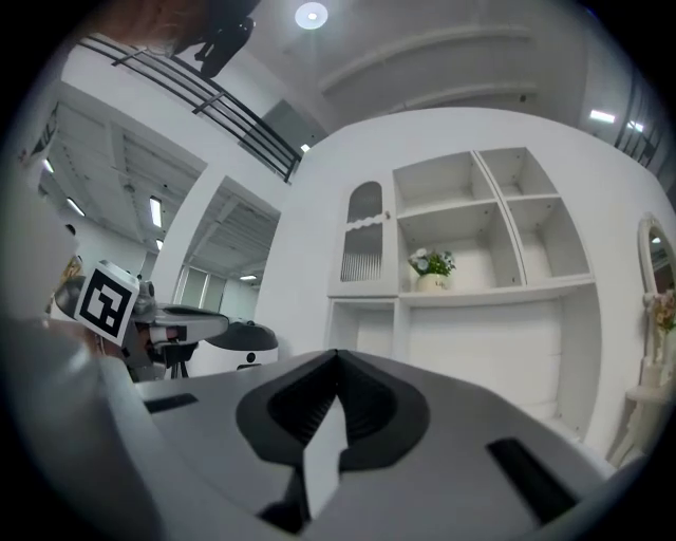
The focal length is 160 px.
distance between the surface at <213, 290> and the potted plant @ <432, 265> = 727.2 centimeters
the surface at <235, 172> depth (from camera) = 131.6 centimeters
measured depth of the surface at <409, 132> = 107.6 centimeters
